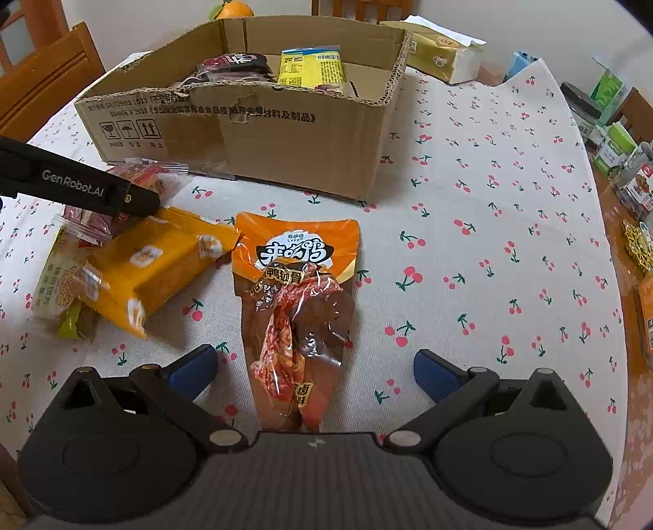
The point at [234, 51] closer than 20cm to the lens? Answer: no
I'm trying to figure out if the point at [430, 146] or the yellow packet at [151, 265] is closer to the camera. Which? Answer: the yellow packet at [151, 265]
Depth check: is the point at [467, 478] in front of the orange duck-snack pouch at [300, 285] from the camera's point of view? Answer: yes
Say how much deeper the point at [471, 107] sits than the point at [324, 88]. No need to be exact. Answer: 9cm
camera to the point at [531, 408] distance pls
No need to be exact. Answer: 6cm
